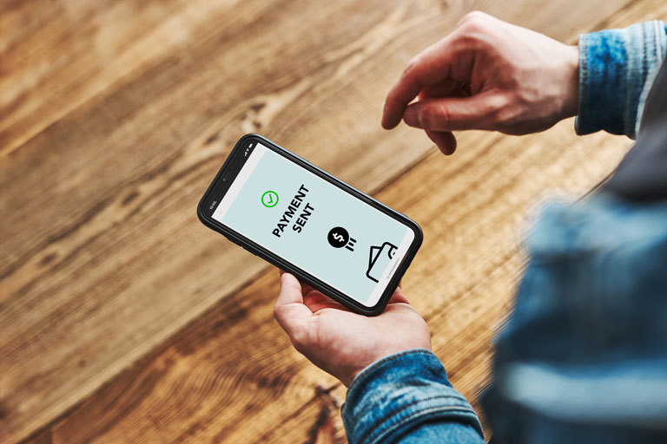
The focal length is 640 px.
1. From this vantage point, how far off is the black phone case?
Somewhere near 0.450 meters.
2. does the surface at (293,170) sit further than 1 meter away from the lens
no
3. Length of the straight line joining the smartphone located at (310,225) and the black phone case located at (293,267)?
They're about 0.032 meters apart.
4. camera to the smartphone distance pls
I'd say 0.454 meters.
